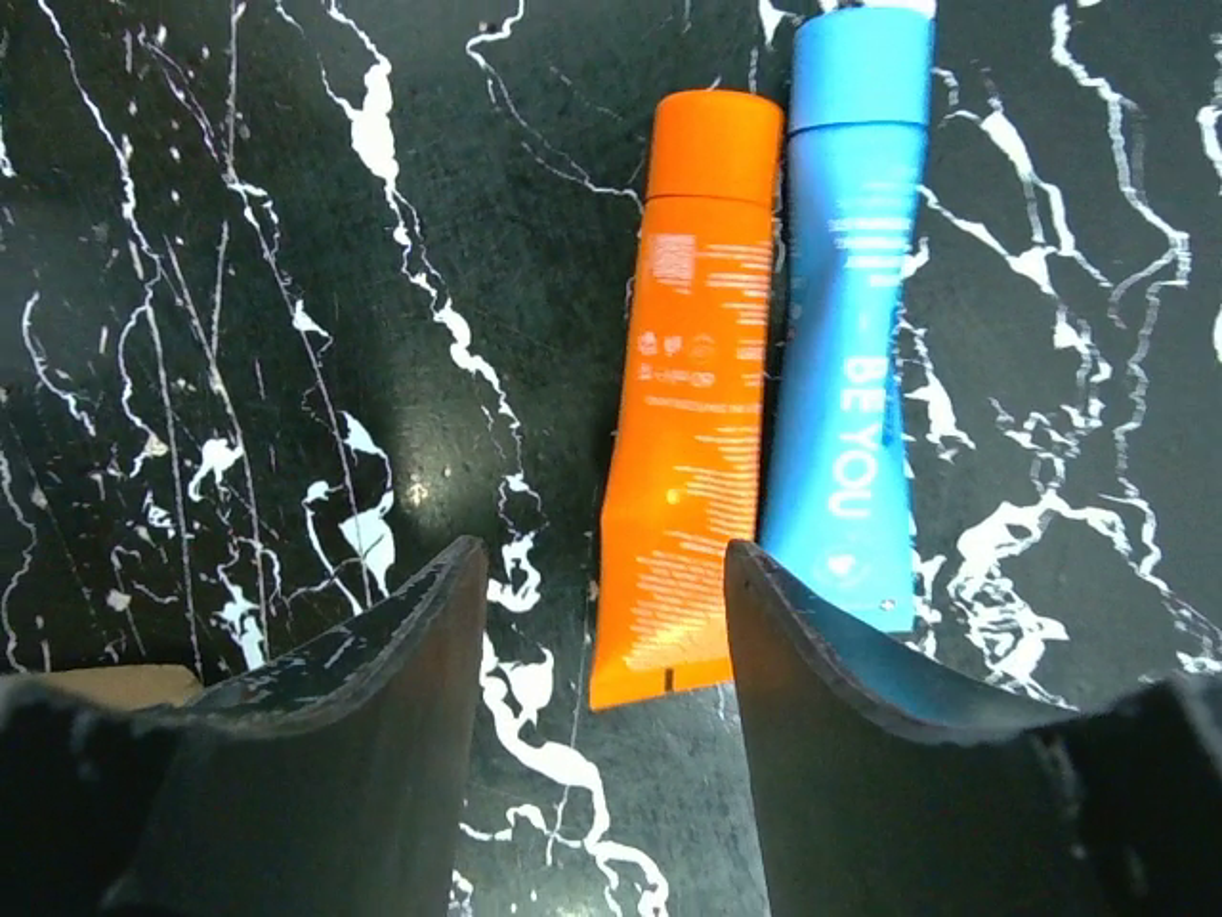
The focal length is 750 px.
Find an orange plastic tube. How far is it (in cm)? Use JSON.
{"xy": [684, 467], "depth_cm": 18.0}
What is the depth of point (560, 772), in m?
0.223
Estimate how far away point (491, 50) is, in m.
0.184
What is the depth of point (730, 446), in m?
0.178
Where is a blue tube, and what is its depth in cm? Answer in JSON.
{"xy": [837, 505], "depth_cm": 18.1}
